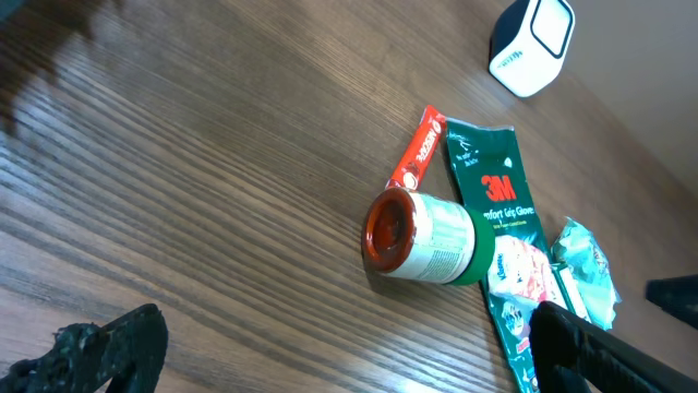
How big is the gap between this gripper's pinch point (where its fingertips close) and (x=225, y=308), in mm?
150

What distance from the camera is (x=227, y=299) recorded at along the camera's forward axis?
8.73 inches

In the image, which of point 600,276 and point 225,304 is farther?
point 600,276

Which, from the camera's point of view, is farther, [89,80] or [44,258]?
[89,80]

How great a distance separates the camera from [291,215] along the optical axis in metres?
0.263

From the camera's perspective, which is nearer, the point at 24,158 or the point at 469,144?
the point at 24,158

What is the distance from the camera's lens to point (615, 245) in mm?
540

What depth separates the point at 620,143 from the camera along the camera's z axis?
2.261ft

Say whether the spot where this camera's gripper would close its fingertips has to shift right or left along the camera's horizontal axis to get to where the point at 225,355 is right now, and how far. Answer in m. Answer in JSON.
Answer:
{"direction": "left", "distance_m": 0.074}

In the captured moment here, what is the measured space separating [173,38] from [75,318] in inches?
7.65

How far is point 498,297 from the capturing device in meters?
0.340

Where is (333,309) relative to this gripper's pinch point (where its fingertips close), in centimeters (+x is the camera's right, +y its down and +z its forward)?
(-1.1, 4.8, 16.3)

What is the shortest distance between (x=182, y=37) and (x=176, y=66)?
0.087 ft

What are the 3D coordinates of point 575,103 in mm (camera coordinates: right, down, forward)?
(404, -169, 629)

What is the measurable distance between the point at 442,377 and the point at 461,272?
9.7 centimetres

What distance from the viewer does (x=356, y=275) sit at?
27.7 cm

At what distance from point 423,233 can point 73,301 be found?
203 millimetres

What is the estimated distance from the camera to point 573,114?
0.608 metres

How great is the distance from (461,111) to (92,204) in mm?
377

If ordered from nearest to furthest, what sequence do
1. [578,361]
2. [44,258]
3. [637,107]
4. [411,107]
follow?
[578,361], [44,258], [411,107], [637,107]

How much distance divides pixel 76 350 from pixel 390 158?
0.971 ft

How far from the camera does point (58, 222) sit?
7.42 inches

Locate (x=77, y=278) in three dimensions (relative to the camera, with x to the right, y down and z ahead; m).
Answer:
(-0.144, 0.043, 0.186)

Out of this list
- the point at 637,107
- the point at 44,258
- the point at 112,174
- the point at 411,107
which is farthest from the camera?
the point at 637,107

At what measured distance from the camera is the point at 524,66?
473mm

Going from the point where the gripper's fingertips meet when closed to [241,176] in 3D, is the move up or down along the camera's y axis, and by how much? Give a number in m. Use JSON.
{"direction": "up", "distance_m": 0.049}

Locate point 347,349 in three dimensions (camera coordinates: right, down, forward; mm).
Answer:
(-2, 109, 254)
